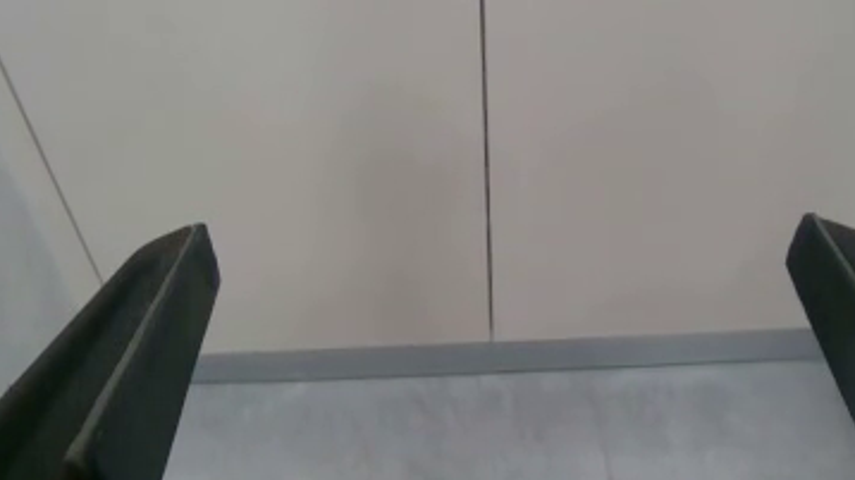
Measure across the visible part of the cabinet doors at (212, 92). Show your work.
Real size ≈ 37.0 cm
Opposite edges: (19, 99), (479, 83)
Size in the image = sqrt((479 - 19)^2 + (99 - 83)^2) = 460 px
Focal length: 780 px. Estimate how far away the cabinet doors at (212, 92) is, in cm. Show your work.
Depth = focal length * real size / size in the image = 780 * 37.0 / 460 = 62.7 cm
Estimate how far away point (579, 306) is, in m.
0.790
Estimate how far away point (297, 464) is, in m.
0.879
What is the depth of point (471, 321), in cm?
80.1
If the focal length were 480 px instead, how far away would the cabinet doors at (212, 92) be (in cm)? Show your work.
Depth = focal length * real size / size in the image = 480 * 37.0 / 460 = 38.6 cm
